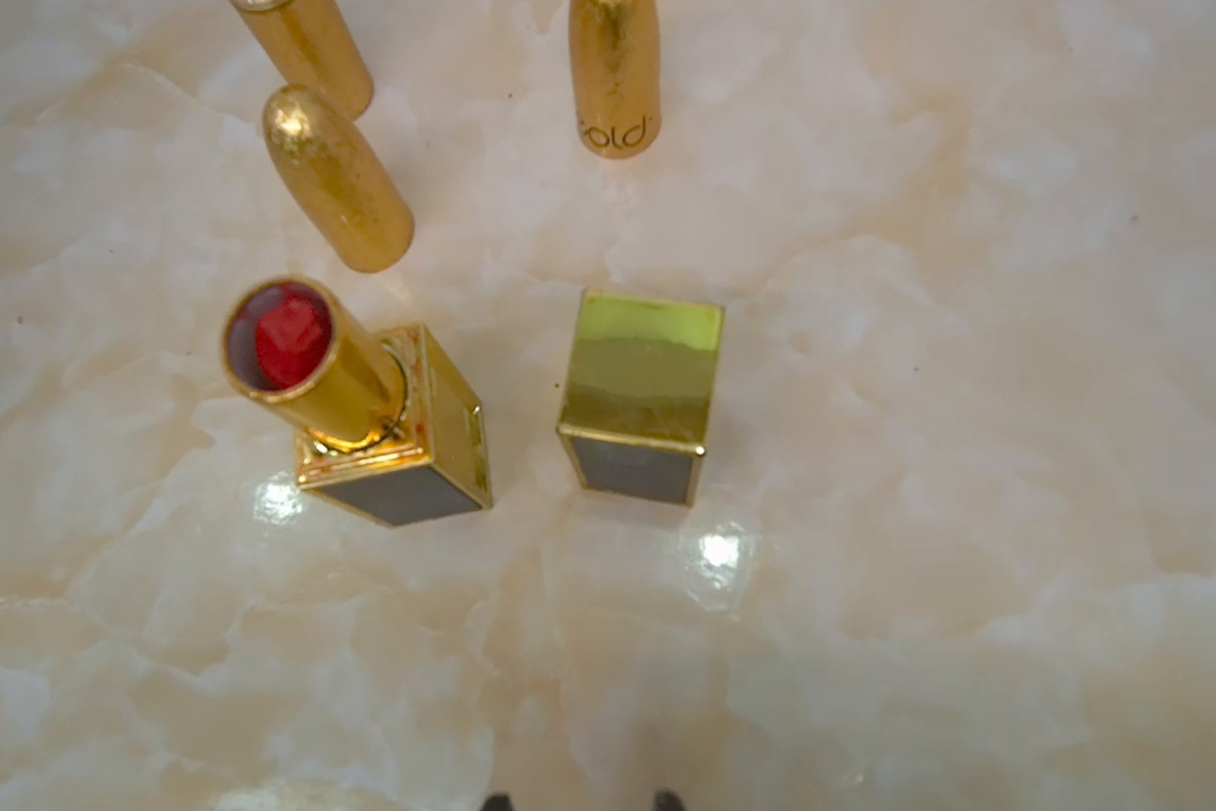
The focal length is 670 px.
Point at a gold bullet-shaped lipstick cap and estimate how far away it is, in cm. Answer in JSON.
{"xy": [332, 171], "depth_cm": 12.9}
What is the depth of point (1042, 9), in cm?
15.2
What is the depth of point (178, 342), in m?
0.157
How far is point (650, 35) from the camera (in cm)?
13.0
